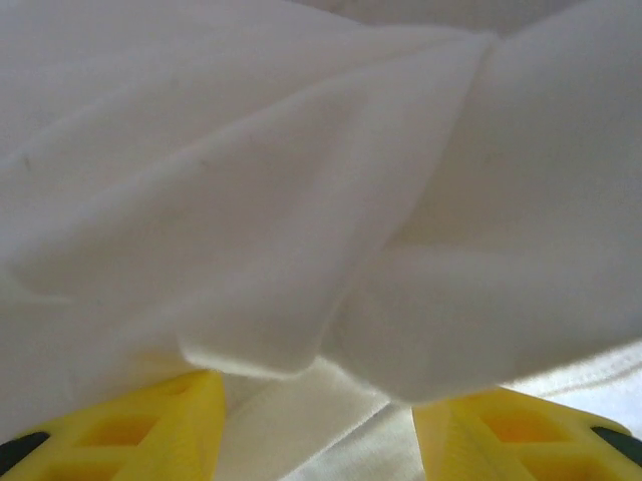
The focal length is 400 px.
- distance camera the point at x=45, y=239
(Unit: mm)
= 108
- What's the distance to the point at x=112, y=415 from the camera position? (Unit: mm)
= 71
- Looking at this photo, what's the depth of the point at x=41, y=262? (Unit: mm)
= 108
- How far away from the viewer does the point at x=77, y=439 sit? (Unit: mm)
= 63
